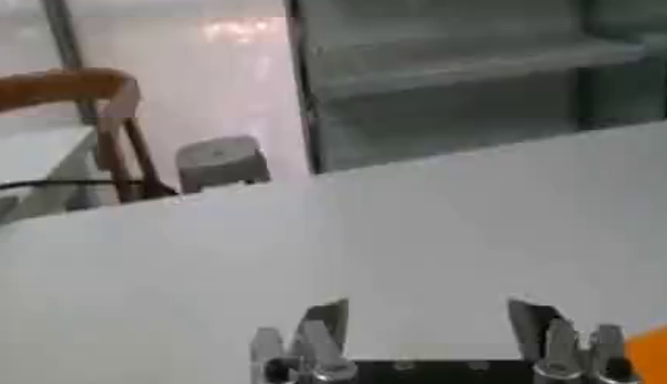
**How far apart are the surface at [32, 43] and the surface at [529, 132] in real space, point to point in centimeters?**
163

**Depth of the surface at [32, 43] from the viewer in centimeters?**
174

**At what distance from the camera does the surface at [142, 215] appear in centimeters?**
56

